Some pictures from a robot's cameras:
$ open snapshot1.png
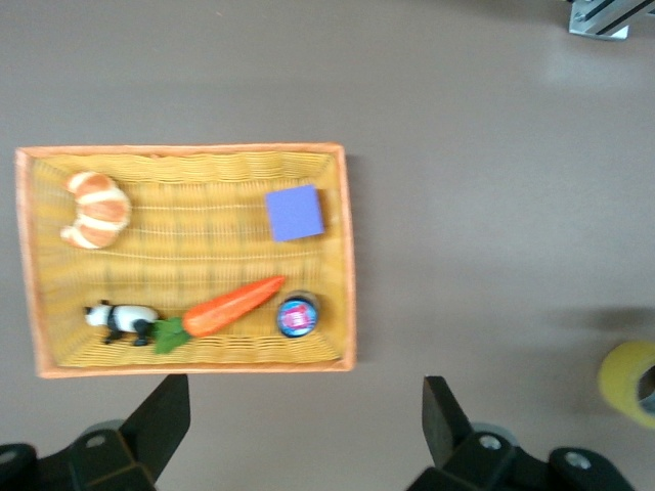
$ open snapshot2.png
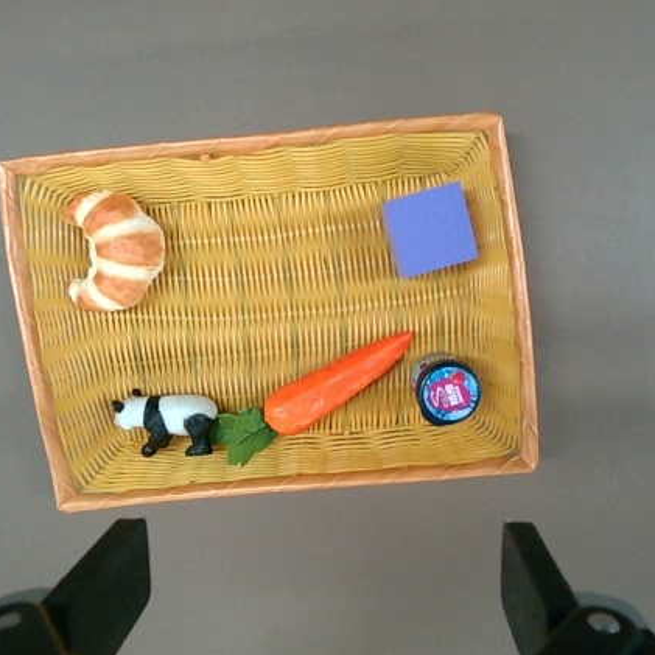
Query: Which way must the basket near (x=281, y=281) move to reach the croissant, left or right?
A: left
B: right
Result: A
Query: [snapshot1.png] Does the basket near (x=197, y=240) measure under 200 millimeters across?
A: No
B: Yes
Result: A
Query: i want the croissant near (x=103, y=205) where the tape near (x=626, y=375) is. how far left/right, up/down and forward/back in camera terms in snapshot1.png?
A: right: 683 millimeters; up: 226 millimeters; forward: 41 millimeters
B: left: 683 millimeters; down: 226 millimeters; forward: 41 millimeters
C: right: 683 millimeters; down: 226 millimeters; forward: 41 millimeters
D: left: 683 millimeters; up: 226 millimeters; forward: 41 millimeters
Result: C
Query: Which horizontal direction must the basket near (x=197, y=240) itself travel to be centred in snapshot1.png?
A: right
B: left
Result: A
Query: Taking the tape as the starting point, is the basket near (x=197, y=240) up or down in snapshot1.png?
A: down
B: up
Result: B
